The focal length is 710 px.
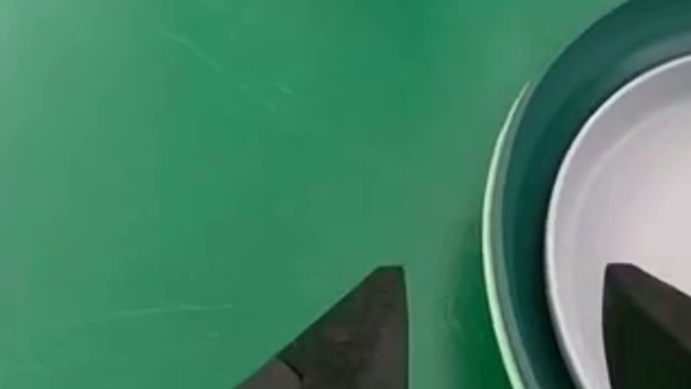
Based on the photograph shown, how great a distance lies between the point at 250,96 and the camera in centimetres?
27.5

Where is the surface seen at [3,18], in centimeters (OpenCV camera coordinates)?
(-13.4, -7.0, 29.7)

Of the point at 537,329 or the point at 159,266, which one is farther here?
the point at 159,266

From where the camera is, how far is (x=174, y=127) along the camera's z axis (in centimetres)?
26.7

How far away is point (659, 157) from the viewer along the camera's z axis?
237mm

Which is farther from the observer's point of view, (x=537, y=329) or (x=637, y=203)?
(x=637, y=203)

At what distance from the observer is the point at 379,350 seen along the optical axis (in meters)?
0.077

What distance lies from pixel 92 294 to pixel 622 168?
17.7 centimetres

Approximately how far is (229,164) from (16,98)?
0.084m

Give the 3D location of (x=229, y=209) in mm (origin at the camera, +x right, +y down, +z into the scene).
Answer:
(-39, 5, 247)

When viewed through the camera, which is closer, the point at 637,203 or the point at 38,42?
the point at 637,203

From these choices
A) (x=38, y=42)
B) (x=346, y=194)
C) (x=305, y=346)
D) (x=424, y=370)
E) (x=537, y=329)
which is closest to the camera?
(x=305, y=346)

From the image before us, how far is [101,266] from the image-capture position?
23.6 centimetres

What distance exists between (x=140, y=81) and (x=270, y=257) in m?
0.093

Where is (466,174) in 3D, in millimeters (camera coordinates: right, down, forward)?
(44, -7, 255)

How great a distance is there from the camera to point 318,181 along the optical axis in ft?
0.832

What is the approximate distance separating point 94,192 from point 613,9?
191 millimetres

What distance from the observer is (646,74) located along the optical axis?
0.239m

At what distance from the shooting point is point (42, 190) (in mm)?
252

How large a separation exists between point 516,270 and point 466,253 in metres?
0.042

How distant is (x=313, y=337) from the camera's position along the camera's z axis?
8.0 cm

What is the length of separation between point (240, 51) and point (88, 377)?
136 millimetres

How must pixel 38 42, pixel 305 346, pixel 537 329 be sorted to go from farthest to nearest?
1. pixel 38 42
2. pixel 537 329
3. pixel 305 346
